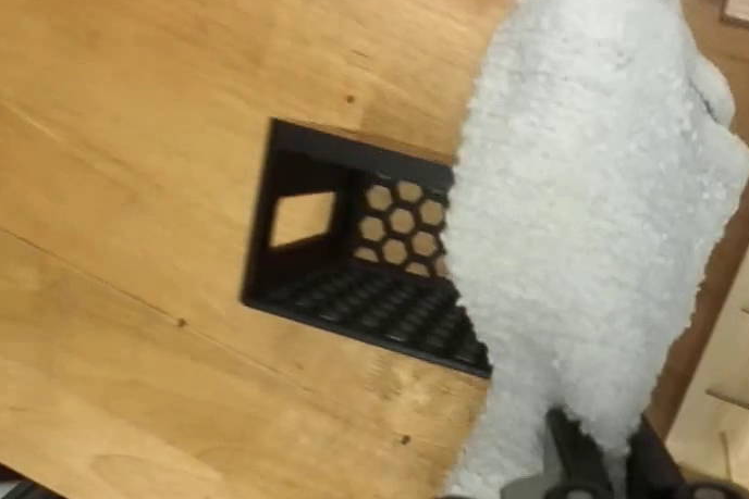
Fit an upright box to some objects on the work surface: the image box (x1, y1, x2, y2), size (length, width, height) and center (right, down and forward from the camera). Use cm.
1. black plastic object: [241, 120, 490, 376]; [10.8, 8.1, 13.1]; [1.7, -0.6, 39.0] cm

